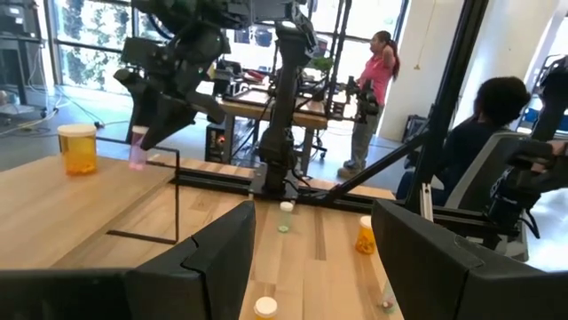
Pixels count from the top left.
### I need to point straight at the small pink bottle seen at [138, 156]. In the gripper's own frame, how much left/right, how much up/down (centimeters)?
Go 22.8 centimeters to the left and 8.0 centimeters down.

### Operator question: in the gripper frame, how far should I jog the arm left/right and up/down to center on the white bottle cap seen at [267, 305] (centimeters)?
The in-plane displacement from the gripper axis to the white bottle cap seen at [267, 305] amounts to 3.4 centimeters to the left and 22.7 centimeters down.

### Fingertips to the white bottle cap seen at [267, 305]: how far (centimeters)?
Something like 28.8 centimeters.

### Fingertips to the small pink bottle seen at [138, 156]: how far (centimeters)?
Something like 38.6 centimeters.

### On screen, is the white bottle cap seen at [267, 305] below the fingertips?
Yes.

